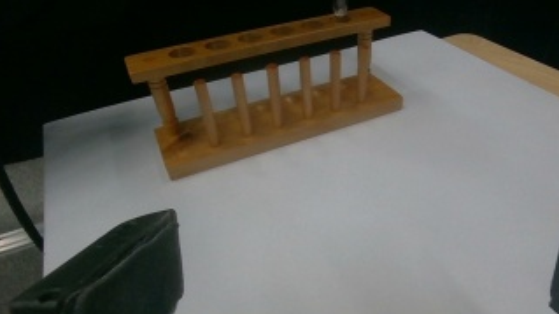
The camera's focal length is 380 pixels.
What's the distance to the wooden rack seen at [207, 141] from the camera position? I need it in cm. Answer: About 34.3 centimeters.
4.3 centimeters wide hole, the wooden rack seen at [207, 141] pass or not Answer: no
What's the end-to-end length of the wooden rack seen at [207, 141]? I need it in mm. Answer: I'd guess 201 millimeters.
